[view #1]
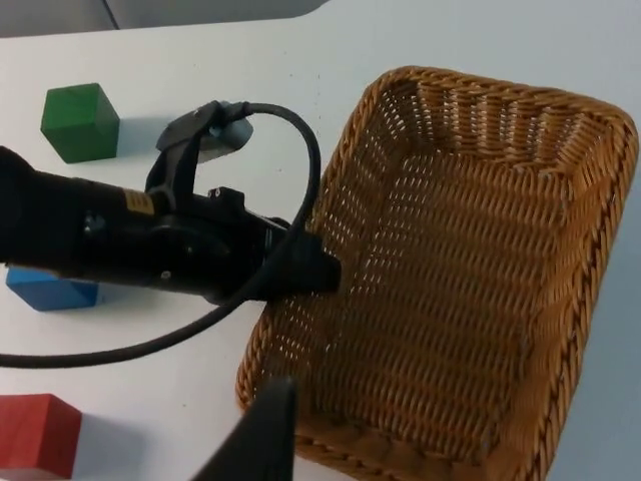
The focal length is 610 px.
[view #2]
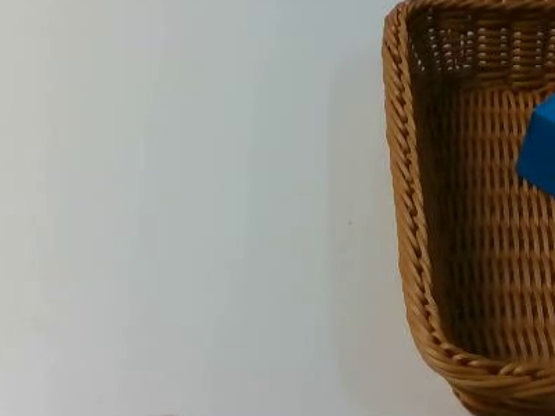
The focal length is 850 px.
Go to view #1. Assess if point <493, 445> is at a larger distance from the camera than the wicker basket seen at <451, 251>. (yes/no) no
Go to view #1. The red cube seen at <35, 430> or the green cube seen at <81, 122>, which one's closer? the red cube
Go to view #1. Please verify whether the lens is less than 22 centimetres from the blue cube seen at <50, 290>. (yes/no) no
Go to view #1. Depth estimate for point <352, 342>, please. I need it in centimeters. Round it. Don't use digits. forty-six centimetres
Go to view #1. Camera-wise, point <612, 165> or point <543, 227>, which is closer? point <612, 165>
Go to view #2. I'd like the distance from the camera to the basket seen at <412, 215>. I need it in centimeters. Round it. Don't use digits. forty-five centimetres
